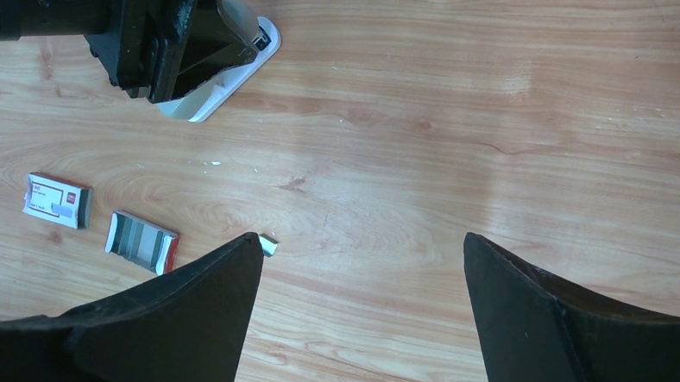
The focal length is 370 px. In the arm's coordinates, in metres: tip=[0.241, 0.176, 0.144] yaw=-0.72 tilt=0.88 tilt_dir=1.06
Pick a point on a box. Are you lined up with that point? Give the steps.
Box: pixel (57, 199)
Spot straight below the gripper: (399, 217)
Offset right in the picture ≈ -0.320 m
Offset up in the picture ≈ 0.013 m
Picture right, in the arm's axes = (cos(yaw), sin(yaw)) = (cos(-0.72), sin(-0.72)) = (0.752, -0.659)
Picture up, in the arm's axes = (-sin(yaw), cos(yaw)) = (0.659, 0.752)
Move = offset right · picture right + offset up · picture up = -0.320 · (0.752, -0.659) + 0.013 · (0.659, 0.752) = (-0.232, 0.221) m
New position = tip + move = (0.241, 0.176) + (-0.232, 0.221) = (0.009, 0.397) m
Length of the move = √((-0.232)² + 0.221²) = 0.320 m
Lined up (within 0.02 m)? 0.320 ≥ 0.02, so no
